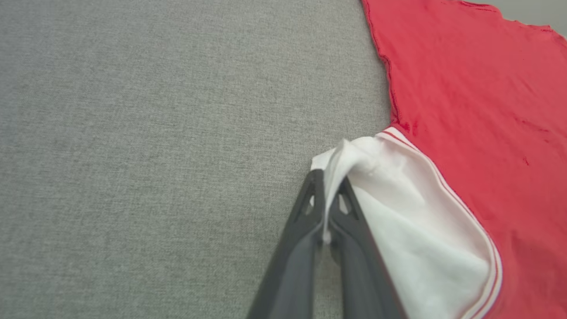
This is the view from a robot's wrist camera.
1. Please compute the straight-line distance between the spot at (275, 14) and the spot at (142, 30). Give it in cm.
11.3 cm
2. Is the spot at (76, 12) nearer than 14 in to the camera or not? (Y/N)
Y
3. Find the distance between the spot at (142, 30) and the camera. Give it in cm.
22.7 cm
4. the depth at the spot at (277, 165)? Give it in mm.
180 mm
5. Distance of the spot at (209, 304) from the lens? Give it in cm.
14.1 cm
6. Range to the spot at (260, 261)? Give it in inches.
6.0 in
